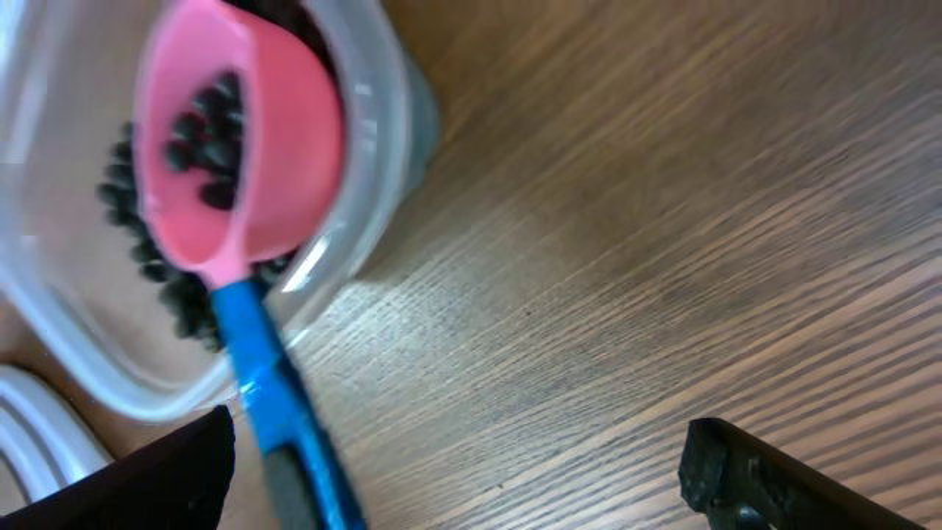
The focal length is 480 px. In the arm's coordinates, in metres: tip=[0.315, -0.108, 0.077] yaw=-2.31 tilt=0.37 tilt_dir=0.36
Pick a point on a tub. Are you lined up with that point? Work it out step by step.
Tub: at (61, 339)
Going straight down, the gripper lands at: (545, 300)
Gap right in the picture ≈ -0.154 m
Gap up in the picture ≈ -0.009 m
Picture right, in the arm's axes = (cos(yaw), sin(yaw)) = (cos(-2.31), sin(-2.31)) = (-0.674, -0.739)
Picture up, in the arm's axes = (-sin(yaw), cos(yaw)) = (0.739, -0.674)
Move = gap right × picture right + gap up × picture up = -0.154 × (-0.674, -0.739) + (-0.009) × (0.739, -0.674) = (0.097, 0.120) m
New position = tip + move = (0.315, -0.108) + (0.097, 0.120) = (0.412, 0.012) m
Length of the move = √(0.097² + 0.120²) = 0.154 m
Lined up (within 0.02 m)? 0.154 ≥ 0.02, so no
